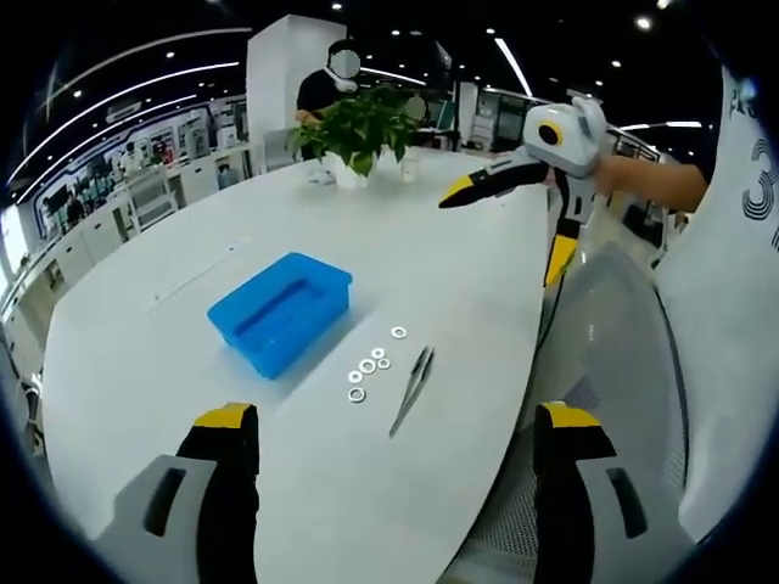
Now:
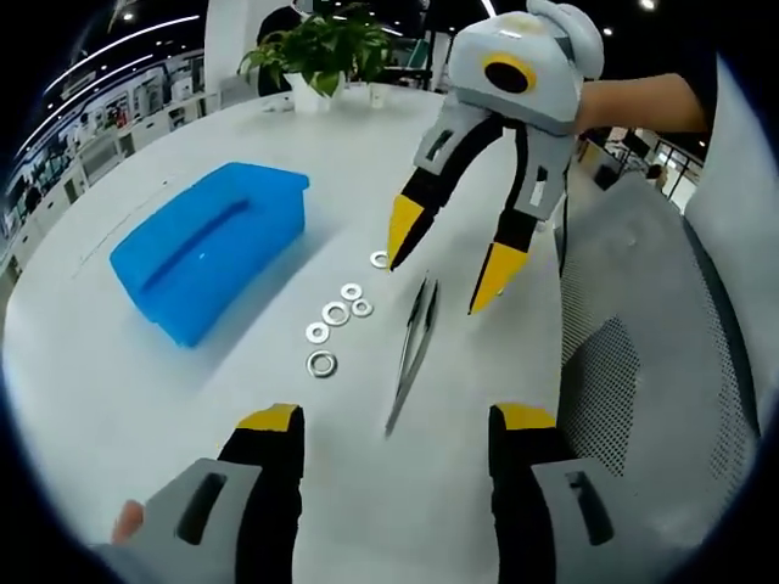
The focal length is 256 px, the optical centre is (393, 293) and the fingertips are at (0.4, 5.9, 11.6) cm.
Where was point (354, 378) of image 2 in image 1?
[375, 404]
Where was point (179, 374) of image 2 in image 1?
[262, 395]
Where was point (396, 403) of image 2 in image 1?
[398, 418]
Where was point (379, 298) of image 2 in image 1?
[395, 358]
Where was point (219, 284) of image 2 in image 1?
[295, 343]
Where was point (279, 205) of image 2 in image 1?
[331, 293]
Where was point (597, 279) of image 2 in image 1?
[575, 338]
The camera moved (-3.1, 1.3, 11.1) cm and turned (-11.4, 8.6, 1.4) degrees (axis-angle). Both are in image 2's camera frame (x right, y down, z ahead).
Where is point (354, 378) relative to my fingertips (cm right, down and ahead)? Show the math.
In image 1: (375, 404)
Lens distortion: too large to triangulate
Depth by eye ≈ 14.8 cm
Right of the camera ≈ -2.3 cm
Down from the camera ≈ 5.2 cm
From the fingertips = (right, down, depth) − fingertips = (-2.3, 5.2, 14.8) − (0.4, 5.9, 11.6) = (-2.7, -0.7, 3.2) cm
Between the fingers? no
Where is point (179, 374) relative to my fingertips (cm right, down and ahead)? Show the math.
In image 1: (262, 395)
Lens distortion: too large to triangulate
Depth by eye ≈ 12.3 cm
Right of the camera ≈ -14.6 cm
Down from the camera ≈ 5.5 cm
From the fingertips = (right, down, depth) − fingertips = (-14.6, 5.5, 12.3) − (0.4, 5.9, 11.6) = (-15.0, -0.4, 0.7) cm
Between the fingers? no
